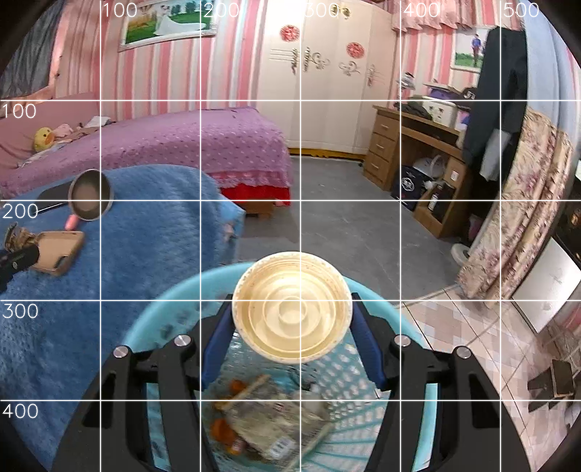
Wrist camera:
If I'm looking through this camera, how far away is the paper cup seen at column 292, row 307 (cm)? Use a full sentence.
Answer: The estimated depth of the paper cup seen at column 292, row 307 from the camera is 10.5 cm.
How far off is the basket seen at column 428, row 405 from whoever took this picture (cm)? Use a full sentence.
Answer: The basket seen at column 428, row 405 appears at a camera distance of 11.1 cm.
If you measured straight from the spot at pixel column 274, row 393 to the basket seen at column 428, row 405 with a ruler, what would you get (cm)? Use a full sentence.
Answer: Going straight from the spot at pixel column 274, row 393 to the basket seen at column 428, row 405 covers 20.8 cm.
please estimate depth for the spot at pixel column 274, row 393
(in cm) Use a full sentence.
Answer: The image puts the spot at pixel column 274, row 393 at a depth of 25.2 cm.
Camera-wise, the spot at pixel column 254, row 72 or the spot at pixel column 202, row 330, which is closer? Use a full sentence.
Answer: From the camera's viewpoint, the closer of the spot at pixel column 254, row 72 and the spot at pixel column 202, row 330 is the spot at pixel column 202, row 330.
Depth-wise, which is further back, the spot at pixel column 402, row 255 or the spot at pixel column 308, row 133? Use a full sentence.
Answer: Of the spot at pixel column 402, row 255 and the spot at pixel column 308, row 133, the more remote from the camera is the spot at pixel column 308, row 133.
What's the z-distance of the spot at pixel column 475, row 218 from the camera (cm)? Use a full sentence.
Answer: The distance from the camera to the spot at pixel column 475, row 218 is 115.4 cm.
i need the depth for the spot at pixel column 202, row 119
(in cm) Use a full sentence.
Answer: The estimated depth of the spot at pixel column 202, row 119 from the camera is 119.9 cm.
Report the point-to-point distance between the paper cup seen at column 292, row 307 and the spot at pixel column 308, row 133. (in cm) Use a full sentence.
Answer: The direct distance between the paper cup seen at column 292, row 307 and the spot at pixel column 308, row 133 works out to 248.6 cm.
